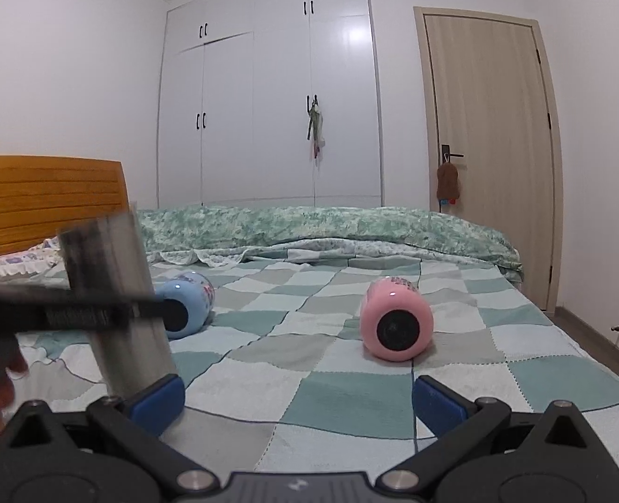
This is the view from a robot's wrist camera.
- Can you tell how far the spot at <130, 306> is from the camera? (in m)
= 0.174
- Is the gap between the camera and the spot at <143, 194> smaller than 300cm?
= yes
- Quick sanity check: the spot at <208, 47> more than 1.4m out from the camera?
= yes
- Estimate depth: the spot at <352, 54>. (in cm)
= 210.7
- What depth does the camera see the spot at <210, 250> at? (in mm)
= 1108
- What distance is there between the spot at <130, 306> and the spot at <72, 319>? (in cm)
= 3.6
